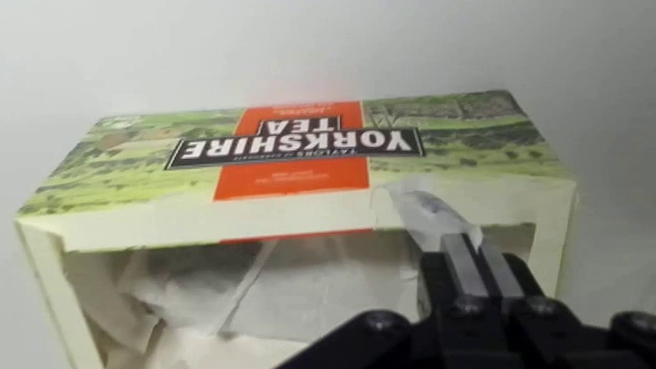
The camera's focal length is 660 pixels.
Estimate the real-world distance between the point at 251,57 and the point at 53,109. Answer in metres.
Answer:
0.120 metres.
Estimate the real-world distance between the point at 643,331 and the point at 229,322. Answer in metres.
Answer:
0.283 metres.
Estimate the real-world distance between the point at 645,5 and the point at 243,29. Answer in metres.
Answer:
0.223 metres.
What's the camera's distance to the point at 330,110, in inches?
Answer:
14.5 inches.
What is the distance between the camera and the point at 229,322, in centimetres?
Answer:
37.3 centimetres.
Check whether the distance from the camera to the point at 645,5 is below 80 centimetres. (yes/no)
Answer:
Yes.
